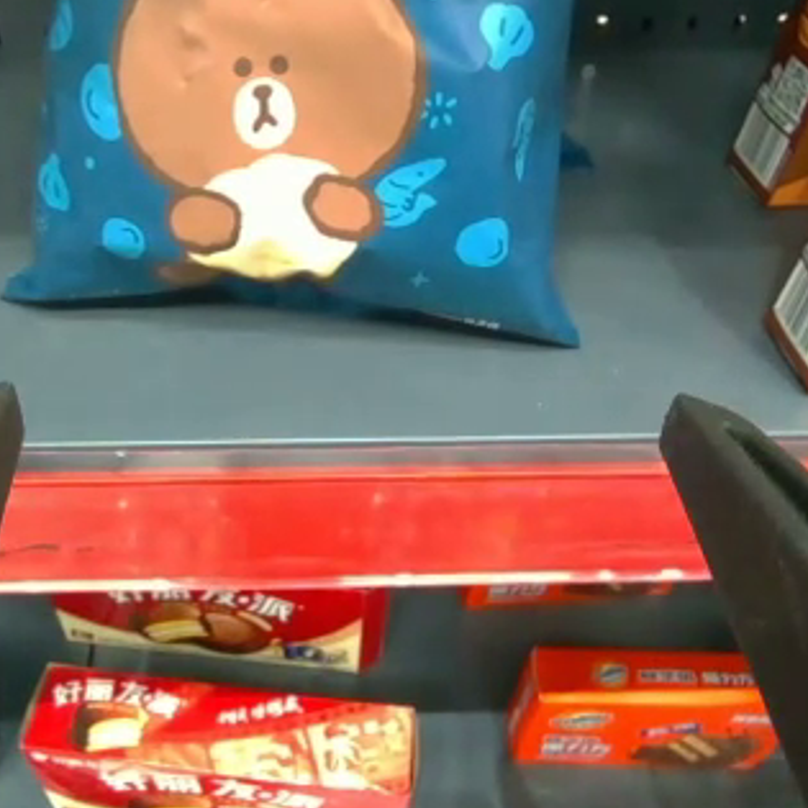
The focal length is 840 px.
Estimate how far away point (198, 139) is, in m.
0.249
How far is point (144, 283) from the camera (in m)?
0.287
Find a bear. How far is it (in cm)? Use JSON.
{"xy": [273, 67], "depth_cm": 23.5}
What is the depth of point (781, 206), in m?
0.353
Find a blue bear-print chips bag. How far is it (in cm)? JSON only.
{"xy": [301, 137], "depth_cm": 24.6}
